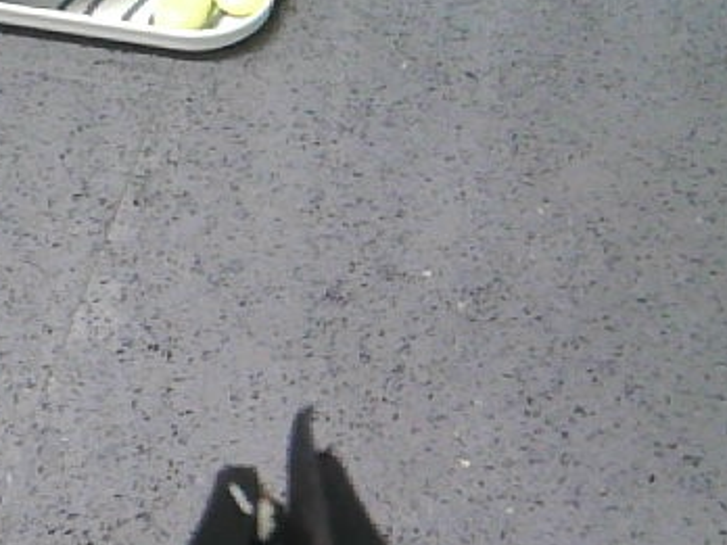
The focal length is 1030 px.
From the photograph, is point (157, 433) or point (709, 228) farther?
point (709, 228)

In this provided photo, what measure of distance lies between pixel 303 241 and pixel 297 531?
26.9cm

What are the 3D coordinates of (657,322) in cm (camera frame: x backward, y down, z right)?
(-35.3, 1.6, 9.6)

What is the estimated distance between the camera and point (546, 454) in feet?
1.040

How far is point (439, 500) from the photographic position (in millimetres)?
304

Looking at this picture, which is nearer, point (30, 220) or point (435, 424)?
point (435, 424)

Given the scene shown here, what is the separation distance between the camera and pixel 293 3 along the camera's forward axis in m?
0.452

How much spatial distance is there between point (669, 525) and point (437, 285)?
0.104 metres

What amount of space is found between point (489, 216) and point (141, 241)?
0.413 ft

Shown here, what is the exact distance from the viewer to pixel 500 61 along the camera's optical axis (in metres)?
0.436

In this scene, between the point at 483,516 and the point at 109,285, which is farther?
the point at 109,285

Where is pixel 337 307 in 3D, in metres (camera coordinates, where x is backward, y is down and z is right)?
(-0.345, 0.012, -0.009)

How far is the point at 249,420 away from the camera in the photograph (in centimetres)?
31.4

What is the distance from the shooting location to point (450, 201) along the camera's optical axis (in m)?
0.382

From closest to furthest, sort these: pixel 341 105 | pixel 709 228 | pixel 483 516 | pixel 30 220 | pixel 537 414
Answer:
pixel 483 516
pixel 537 414
pixel 30 220
pixel 709 228
pixel 341 105

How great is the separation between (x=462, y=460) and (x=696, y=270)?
0.383 feet

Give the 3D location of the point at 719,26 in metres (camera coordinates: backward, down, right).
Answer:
(-0.462, -0.106, 0.152)

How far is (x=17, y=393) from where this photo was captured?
0.312 metres

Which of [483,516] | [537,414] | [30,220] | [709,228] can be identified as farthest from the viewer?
[709,228]

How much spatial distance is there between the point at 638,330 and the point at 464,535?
0.098 m

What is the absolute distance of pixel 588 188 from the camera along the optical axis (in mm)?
392

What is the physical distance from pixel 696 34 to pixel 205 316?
25.5cm

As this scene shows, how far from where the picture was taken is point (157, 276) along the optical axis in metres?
0.346
